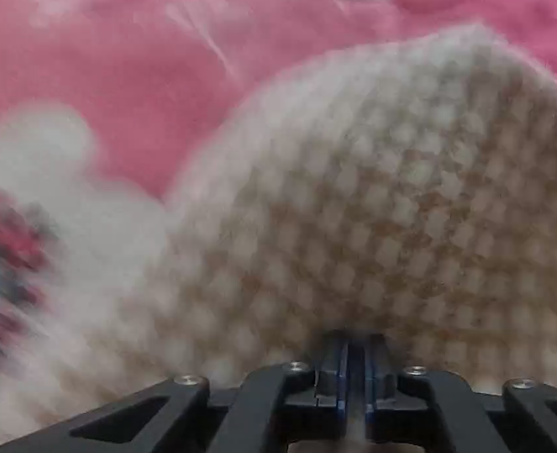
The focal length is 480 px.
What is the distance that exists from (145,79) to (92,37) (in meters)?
0.083

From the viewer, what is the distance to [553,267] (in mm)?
128

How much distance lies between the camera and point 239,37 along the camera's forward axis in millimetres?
334

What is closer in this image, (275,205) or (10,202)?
(275,205)

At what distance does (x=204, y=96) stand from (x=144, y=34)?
96mm

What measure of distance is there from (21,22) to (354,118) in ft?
1.232

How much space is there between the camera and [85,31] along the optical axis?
34.8cm

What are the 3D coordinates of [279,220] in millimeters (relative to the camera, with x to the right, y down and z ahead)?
(0, -1, 133)

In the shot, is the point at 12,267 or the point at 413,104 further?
the point at 12,267

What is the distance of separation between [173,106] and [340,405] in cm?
23.4

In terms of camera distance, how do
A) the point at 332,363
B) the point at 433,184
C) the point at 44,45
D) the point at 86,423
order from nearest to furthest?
the point at 86,423
the point at 332,363
the point at 433,184
the point at 44,45

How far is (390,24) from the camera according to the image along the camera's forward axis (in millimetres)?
351

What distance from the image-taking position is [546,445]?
62mm

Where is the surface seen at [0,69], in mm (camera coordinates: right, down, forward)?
(-218, -117, 323)

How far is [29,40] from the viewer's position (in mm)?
347

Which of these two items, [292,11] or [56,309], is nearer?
[56,309]

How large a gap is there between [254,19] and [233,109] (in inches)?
4.30

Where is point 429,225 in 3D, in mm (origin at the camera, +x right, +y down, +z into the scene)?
(40, 0, 127)

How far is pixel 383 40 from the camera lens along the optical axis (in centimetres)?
33.6

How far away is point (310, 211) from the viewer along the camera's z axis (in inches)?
5.19

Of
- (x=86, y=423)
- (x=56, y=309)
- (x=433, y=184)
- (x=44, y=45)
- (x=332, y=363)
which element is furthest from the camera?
(x=44, y=45)

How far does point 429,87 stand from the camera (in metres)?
0.130

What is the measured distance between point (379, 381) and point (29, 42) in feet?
1.247
